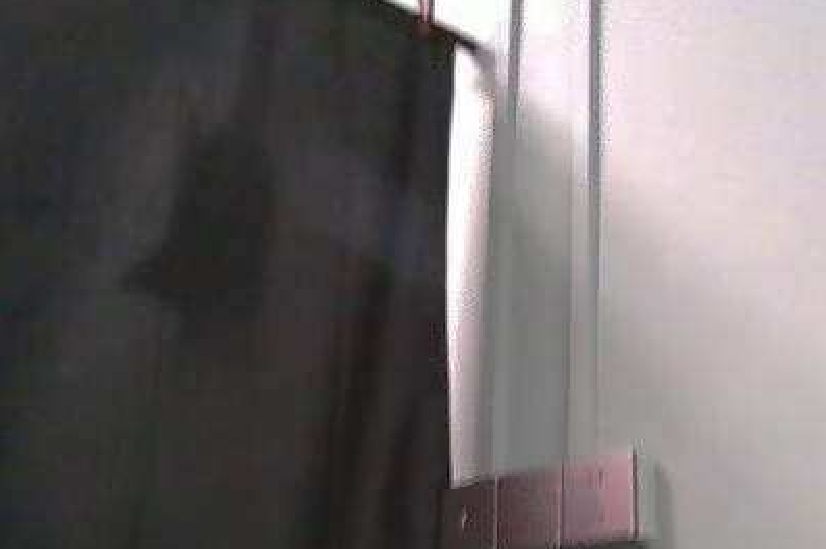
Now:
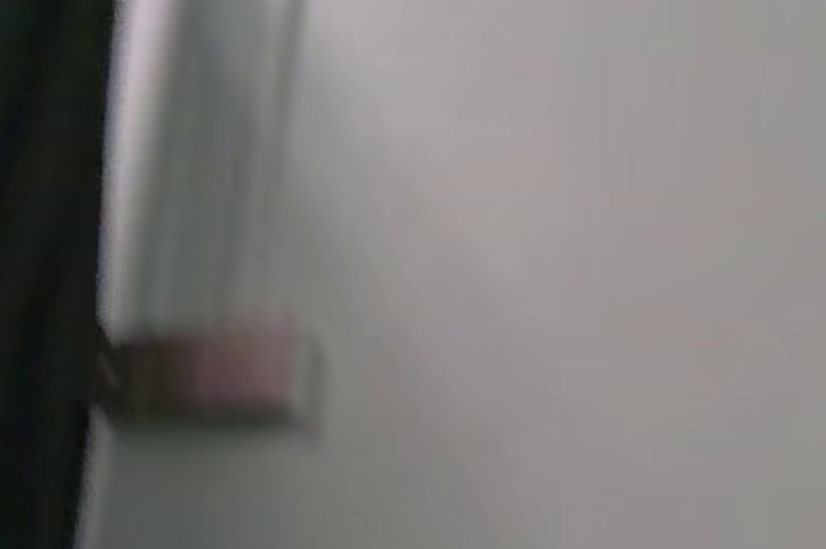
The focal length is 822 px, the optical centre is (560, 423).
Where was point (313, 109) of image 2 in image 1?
[630, 256]
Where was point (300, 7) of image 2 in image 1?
[605, 169]
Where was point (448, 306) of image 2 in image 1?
[800, 423]
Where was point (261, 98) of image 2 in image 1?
[579, 256]
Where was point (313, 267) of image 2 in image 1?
[650, 403]
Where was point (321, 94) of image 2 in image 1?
[636, 242]
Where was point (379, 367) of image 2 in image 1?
[734, 493]
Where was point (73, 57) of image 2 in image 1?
[418, 252]
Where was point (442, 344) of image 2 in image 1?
[800, 462]
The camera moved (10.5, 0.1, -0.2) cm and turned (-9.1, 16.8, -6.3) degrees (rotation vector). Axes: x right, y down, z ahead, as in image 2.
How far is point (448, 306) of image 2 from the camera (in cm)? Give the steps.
Match in image 1: (800, 423)
Lens distortion: small
Without the rotation = (800, 423) rotated by (9.1, -16.8, 6.3) degrees = (559, 306)
Shift in x = 559 - 448 = 111 px
Pixels from centre = 559 - 560 = -1 px
Depth = (focal length * move right - pixels from centre * move ahead) / shift = (822 * 10.5 - (-1) * (-0.2)) / 111 = (8631 - 0.2) / 111 = 8630.8 / 111 = 77.8 cm
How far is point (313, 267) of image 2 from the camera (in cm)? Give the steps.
Match in image 1: (650, 403)
Lens distortion: small
Without the rotation = (650, 403) rotated by (9.1, -16.8, 6.3) degrees = (415, 266)
Shift in x = 415 - 313 = 102 px
Pixels from centre = 415 - 560 = -145 px
Depth = (focal length * move right - pixels from centre * move ahead) / shift = (822 * 10.5 - (-145) * (-0.2)) / 102 = (8631 - 29) / 102 = 8602 / 102 = 84.3 cm
